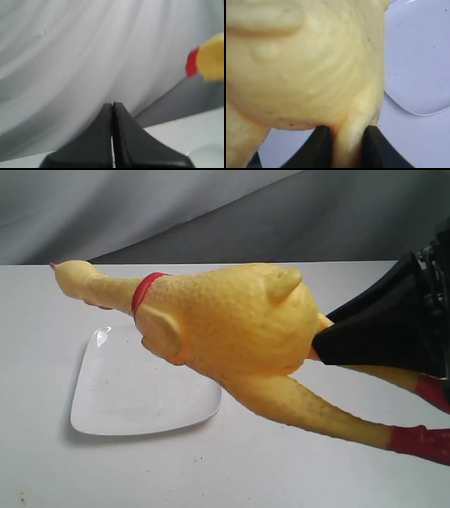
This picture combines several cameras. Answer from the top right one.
How far from the plate @ x=443, y=56 is the surface at x=246, y=57? Roughly is fine. In the real scene, the surface at x=246, y=57 and the plate @ x=443, y=56 are separated by 0.46 m, point to point.
camera to the surface at x=285, y=117 longer than camera to the plate @ x=443, y=56? (Y/N) N.
Is the surface at x=423, y=110 in excess of 0.61 m from the lens? (Y/N) N.
delta depth the surface at x=446, y=11 vs the surface at x=273, y=96? Roughly is fine. From the camera, the surface at x=446, y=11 is more distant than the surface at x=273, y=96 by 0.44 m.
Depth of the surface at x=246, y=57 from the viewer? Roughly is fine. The distance between the camera and the surface at x=246, y=57 comes out to 0.09 m.
